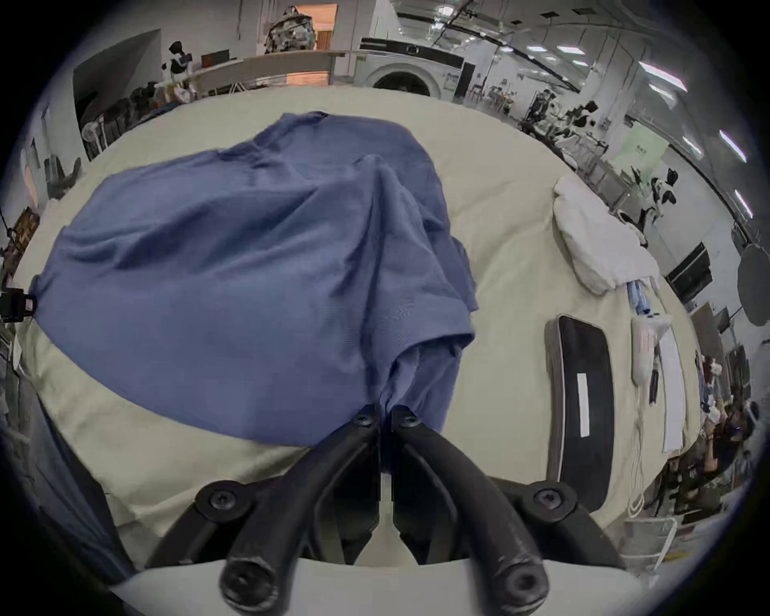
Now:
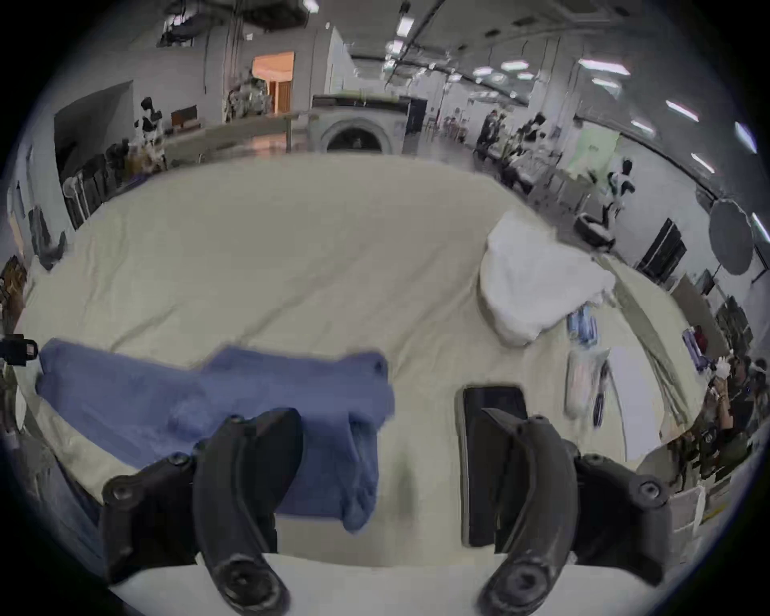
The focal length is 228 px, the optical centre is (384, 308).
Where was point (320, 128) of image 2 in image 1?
[367, 69]
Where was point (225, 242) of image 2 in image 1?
hidden
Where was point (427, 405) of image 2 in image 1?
[519, 332]
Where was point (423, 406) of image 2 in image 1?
[515, 332]
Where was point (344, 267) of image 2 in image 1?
hidden
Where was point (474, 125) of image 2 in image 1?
[521, 100]
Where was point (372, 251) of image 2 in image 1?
[443, 162]
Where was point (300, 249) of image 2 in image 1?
hidden
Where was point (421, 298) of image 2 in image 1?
[503, 215]
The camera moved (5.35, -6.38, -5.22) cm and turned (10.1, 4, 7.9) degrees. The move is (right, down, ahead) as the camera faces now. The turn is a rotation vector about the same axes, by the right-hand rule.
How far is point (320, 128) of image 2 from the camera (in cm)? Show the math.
Match in image 1: (367, 69)
Lens distortion: too large to triangulate
Depth ≈ 106.4 cm
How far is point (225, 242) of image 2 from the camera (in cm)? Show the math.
Match in image 1: hidden, so can't triangulate
Depth ≈ 31.9 cm
